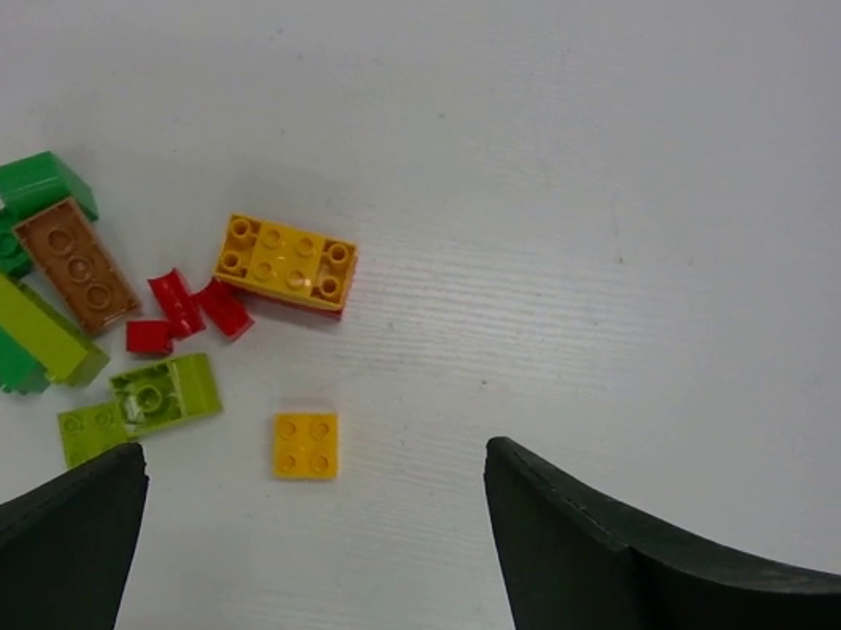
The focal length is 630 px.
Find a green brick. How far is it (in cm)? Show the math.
Position in the image: (38, 181)
Edges: (43, 153), (43, 208)
Apparent size = 208 - 153 = 55 px
Actual size ~ 2.6 cm
Distance = focal length * actual size / apparent size = 630 * 2.6 / 55 = 29.8 cm
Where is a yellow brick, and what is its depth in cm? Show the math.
Position in the image: (303, 435)
Edges: (275, 445), (337, 447)
Apparent size = sqrt((337 - 275)**2 + (447 - 445)**2) = 62 px
Actual size ~ 3.0 cm
Distance = focal length * actual size / apparent size = 630 * 3.0 / 62 = 30.5 cm
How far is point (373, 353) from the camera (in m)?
0.331
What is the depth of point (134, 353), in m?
0.332
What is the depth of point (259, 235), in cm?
29.7
